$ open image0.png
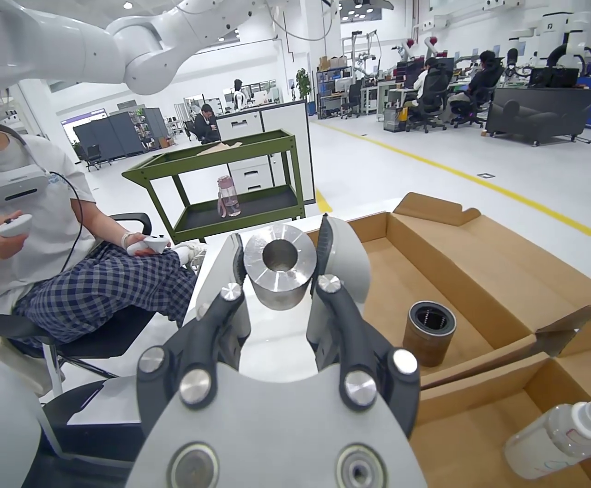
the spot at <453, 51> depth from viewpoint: 4.68 m
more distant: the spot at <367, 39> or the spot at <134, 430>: the spot at <367, 39>
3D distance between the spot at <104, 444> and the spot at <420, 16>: 8.07 m
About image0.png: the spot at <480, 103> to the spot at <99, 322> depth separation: 2.68 m
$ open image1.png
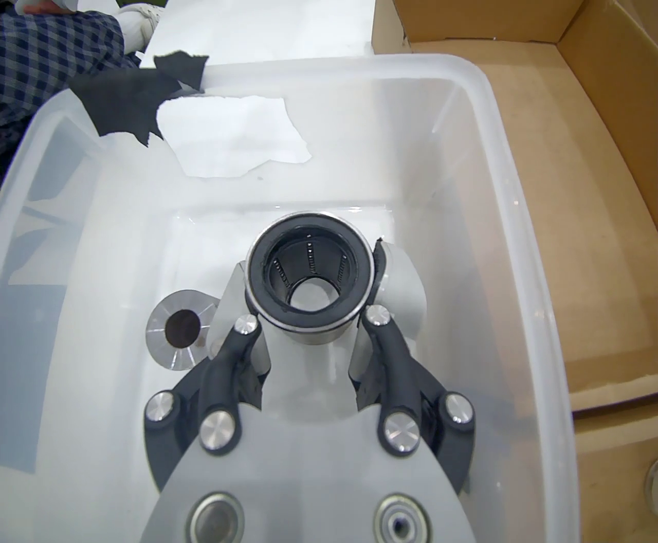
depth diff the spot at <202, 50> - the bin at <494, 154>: 0.18 m
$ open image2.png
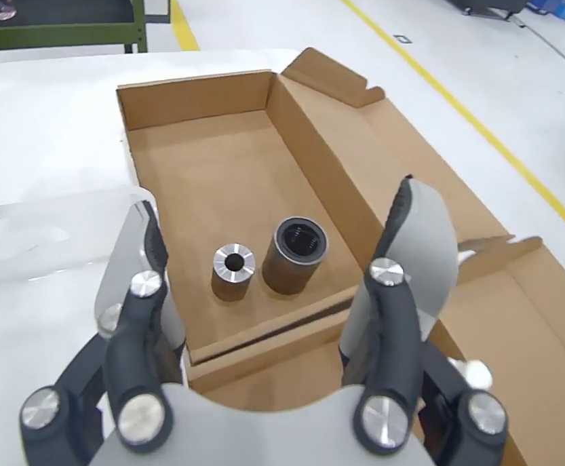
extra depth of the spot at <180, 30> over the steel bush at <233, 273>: 1.33 m
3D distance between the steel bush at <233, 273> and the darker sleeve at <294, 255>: 0.06 m
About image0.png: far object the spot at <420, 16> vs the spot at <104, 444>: the spot at <420, 16>
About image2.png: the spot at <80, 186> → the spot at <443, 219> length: 0.40 m
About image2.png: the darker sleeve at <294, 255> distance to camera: 0.29 m
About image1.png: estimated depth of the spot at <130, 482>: 0.14 m
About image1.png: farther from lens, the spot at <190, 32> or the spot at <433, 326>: the spot at <190, 32>
